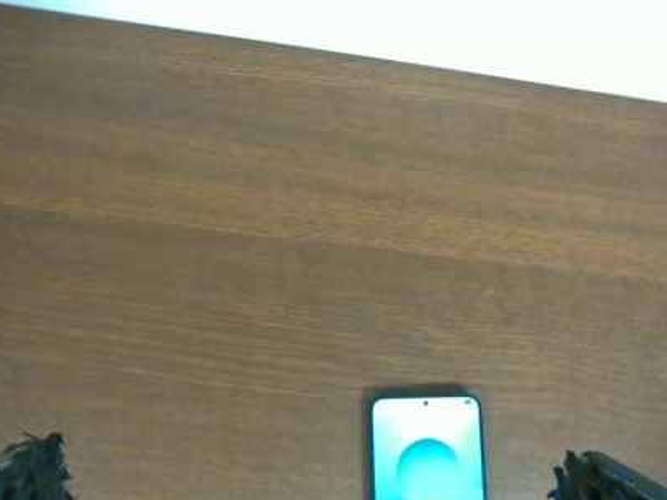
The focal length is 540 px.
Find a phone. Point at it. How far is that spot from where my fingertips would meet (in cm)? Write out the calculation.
Where the fingertips would meet: at (317, 476), depth ≈ 9.5 cm
Phone: at (427, 427), depth ≈ 35.8 cm
Ahead = object depth − fingertip depth = 35.8 − 9.5 = 26.3 cm
Right of the fingertips ≈ 7.0 cm
Down from the fingertips ≈ 6.1 cm
Straight-line distance = √(ahead² + right² + down²) = √(26.3² + 7.0² + 6.1²) = 27.9 cm
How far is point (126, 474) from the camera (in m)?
0.342
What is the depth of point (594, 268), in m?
0.403
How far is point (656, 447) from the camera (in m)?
0.382
